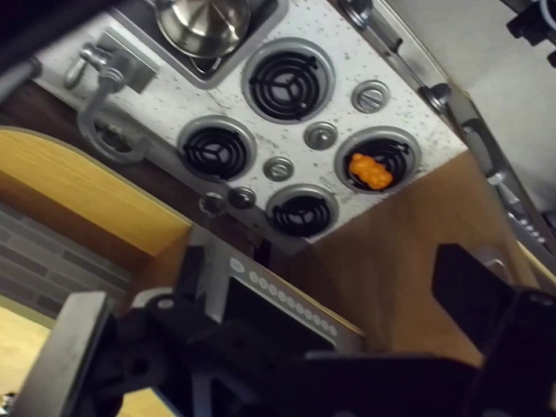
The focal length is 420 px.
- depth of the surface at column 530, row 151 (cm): 139.4
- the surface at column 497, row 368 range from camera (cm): 8.5
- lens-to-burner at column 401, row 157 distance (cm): 68.5
